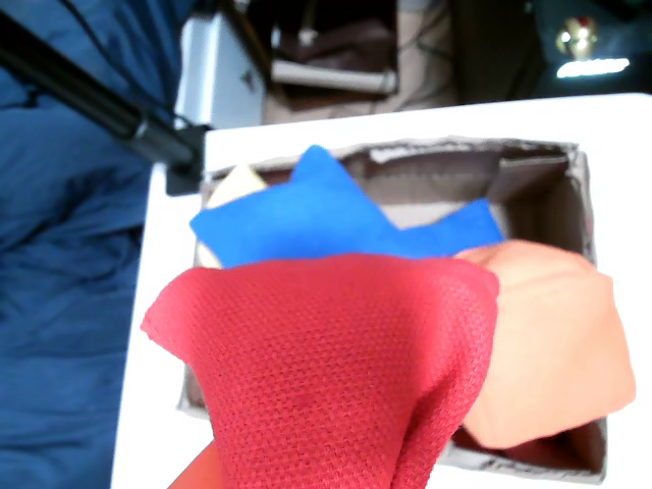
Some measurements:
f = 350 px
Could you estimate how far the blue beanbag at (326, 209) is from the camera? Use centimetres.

16.1 cm

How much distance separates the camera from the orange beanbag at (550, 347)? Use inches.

4.7 in

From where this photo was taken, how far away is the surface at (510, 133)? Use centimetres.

23.3 cm

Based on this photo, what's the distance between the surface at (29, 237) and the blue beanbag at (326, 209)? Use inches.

15.4 in

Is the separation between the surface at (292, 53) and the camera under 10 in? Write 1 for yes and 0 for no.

0

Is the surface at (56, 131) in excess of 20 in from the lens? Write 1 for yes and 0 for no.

0

